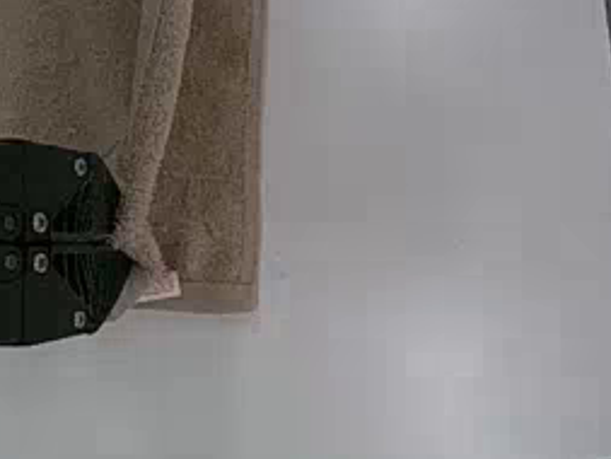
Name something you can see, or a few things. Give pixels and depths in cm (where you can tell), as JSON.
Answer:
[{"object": "small pale tag", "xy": [160, 286]}, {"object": "towel", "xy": [204, 179], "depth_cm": 25.6}]

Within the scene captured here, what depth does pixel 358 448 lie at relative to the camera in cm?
28.6

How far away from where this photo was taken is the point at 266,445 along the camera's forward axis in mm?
268

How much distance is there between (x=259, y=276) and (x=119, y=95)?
0.113 meters

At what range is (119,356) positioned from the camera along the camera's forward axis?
24.8 cm

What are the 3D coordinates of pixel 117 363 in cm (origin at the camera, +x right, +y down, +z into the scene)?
(-9.0, 6.4, 24.7)

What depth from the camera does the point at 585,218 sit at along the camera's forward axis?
36.7 centimetres

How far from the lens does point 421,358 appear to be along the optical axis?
0.307m

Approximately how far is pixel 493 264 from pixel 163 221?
208mm

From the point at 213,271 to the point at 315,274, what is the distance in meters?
0.063

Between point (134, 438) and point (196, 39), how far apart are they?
7.73 inches

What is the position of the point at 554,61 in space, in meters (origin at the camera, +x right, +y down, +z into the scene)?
(0.178, -0.120, 0.376)

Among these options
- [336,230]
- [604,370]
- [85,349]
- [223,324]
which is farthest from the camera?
[604,370]

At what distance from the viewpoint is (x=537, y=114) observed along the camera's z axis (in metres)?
0.363

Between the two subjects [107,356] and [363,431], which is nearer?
[107,356]

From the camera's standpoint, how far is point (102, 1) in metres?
0.251

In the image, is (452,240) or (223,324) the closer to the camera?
(223,324)

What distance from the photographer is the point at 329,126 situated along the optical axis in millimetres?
305
